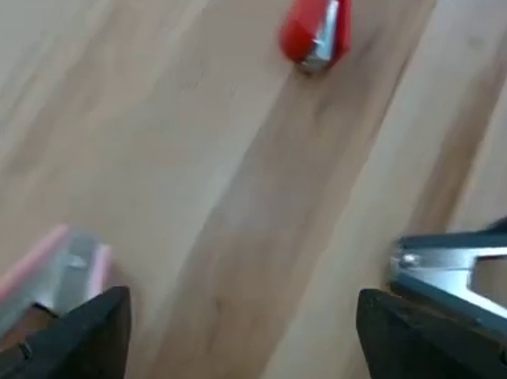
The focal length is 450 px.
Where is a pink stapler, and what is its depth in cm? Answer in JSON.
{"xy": [15, 303], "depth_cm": 13.5}
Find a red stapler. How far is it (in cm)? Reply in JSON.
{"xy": [313, 26], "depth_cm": 17.5}
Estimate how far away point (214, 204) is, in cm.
16.9
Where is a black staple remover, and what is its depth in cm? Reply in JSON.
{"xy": [448, 280], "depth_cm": 16.3}
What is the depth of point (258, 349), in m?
0.161
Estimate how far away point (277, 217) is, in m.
0.173
